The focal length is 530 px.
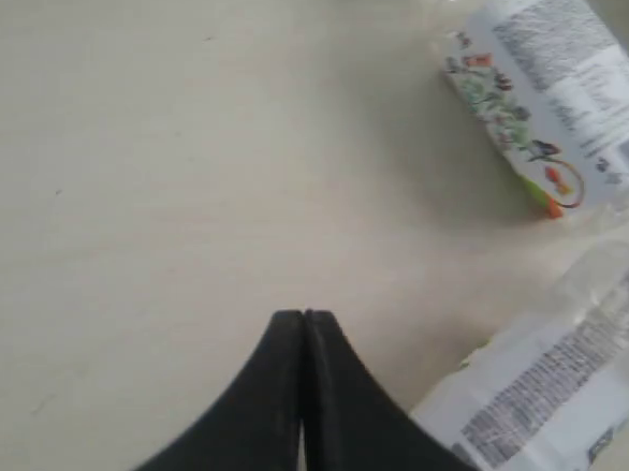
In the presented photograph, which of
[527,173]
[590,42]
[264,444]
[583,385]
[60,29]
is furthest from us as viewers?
[60,29]

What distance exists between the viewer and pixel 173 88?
30.0cm

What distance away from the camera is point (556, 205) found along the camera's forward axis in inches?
10.77

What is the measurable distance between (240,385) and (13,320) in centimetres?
23.5

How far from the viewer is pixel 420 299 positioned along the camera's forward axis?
0.29 m

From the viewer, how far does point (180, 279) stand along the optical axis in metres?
0.28

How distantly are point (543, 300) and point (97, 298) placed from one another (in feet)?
0.73

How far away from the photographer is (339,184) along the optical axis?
296 millimetres

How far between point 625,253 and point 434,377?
0.354 feet

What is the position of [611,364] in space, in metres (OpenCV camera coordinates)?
(0.121, 0.052, 0.224)

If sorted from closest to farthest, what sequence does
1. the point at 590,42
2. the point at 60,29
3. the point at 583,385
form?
the point at 583,385, the point at 590,42, the point at 60,29

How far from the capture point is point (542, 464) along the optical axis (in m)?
0.21

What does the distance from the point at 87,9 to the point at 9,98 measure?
0.227 ft

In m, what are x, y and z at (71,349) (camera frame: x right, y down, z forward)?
(-0.123, 0.057, 0.270)

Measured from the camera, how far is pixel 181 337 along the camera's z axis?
0.28m

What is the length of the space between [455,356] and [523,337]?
0.166ft

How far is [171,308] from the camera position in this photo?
0.28 meters

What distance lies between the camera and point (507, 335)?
0.25m

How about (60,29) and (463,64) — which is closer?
(463,64)

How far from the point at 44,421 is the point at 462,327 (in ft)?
0.71

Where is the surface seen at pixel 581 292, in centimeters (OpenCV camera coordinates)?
(12.1, 2.5, 24.6)

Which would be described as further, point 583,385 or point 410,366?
point 410,366
